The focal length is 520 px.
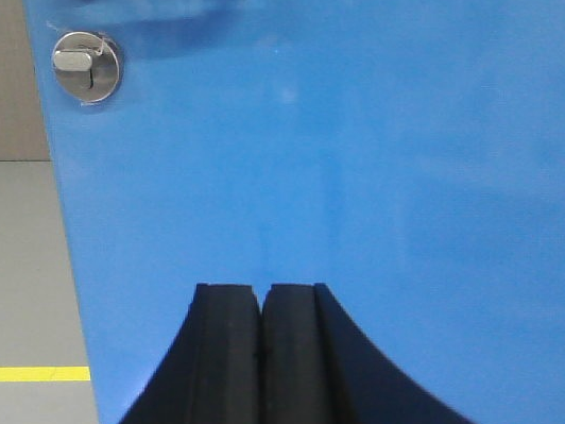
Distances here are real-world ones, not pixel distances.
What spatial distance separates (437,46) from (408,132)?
0.064 metres

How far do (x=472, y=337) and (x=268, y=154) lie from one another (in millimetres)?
241

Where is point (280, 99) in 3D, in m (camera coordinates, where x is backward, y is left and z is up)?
(-0.386, 0.001, 0.084)

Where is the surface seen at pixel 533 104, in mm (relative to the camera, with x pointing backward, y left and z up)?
(-383, -179, 77)

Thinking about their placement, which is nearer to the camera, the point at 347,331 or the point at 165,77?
the point at 347,331

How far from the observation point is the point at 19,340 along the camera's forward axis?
5.347ft

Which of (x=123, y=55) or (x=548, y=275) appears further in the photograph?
(x=548, y=275)

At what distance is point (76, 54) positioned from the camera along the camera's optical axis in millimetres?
362

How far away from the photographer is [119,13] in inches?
14.24

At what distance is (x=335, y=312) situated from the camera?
107 mm

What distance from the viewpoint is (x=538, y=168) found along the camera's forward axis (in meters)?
0.403

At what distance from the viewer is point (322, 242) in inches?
17.23

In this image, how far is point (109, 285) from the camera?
1.518ft

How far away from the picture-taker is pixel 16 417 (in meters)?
1.355

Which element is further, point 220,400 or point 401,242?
point 401,242

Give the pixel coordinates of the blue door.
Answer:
[365, 148]

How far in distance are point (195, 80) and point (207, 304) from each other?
0.303 metres

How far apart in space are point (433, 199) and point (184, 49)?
221mm
